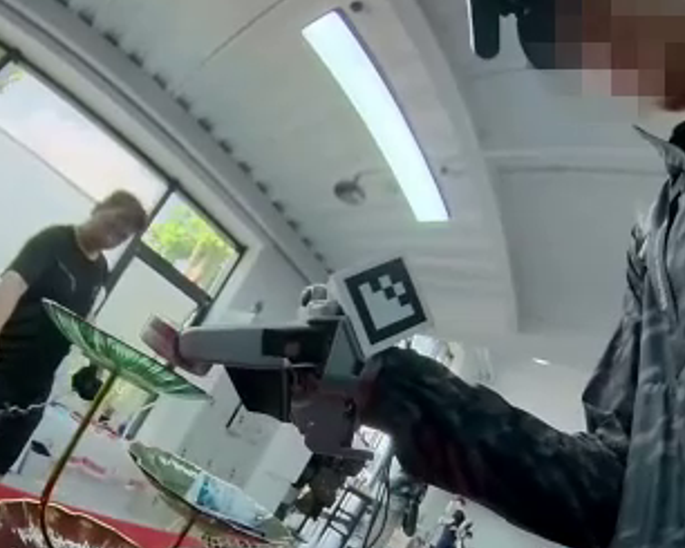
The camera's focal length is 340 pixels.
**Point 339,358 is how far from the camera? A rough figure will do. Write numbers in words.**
twenty-four centimetres

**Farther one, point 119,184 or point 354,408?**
point 119,184

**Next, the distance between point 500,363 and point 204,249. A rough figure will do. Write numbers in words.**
five hundred eighty-three centimetres

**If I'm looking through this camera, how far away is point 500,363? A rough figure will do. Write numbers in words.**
six hundred fifty-two centimetres

